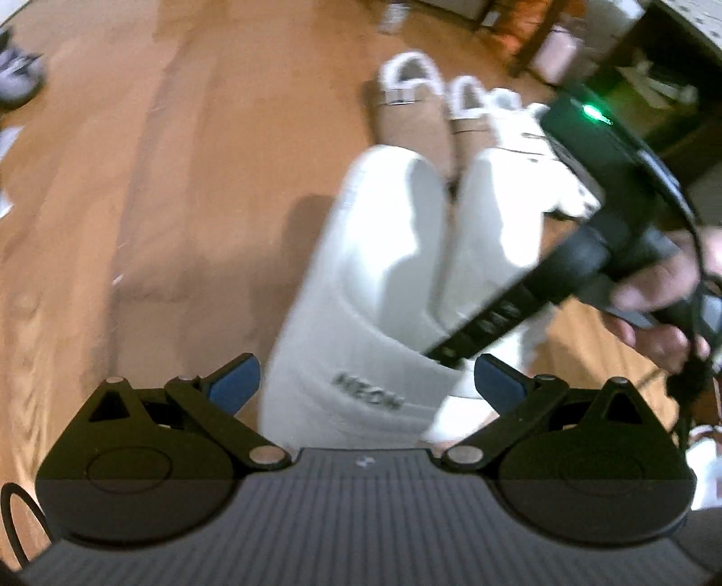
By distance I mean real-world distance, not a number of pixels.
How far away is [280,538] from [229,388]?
7.8 cm

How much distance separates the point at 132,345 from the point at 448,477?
308 millimetres

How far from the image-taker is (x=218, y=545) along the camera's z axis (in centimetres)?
3.7

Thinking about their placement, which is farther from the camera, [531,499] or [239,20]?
[239,20]

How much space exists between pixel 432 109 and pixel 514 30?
0.911 m

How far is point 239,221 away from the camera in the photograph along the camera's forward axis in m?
0.353

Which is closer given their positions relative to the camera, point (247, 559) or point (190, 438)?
point (247, 559)

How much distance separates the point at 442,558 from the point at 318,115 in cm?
55.4

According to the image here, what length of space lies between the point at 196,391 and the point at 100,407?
32mm

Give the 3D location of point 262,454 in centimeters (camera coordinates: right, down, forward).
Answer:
(-2.3, 3.6, 6.3)

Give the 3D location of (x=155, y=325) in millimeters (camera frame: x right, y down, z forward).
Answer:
(-202, 36, 270)

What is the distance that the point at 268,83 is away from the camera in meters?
0.481

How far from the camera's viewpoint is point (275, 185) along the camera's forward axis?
393 millimetres

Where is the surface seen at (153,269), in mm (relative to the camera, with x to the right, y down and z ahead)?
(-218, -18, 289)

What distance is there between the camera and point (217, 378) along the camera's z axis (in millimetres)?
105

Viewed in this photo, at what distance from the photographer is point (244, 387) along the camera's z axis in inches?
4.75

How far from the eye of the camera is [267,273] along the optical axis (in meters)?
0.340

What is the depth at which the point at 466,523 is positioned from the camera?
1.72 inches

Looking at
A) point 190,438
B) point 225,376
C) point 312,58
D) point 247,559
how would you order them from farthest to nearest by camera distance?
point 312,58 > point 225,376 > point 190,438 > point 247,559

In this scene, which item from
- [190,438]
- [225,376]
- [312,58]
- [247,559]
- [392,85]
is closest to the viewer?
[247,559]

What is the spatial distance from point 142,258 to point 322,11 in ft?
2.811

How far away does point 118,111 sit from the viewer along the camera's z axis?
0.362 m

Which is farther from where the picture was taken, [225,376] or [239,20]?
[239,20]
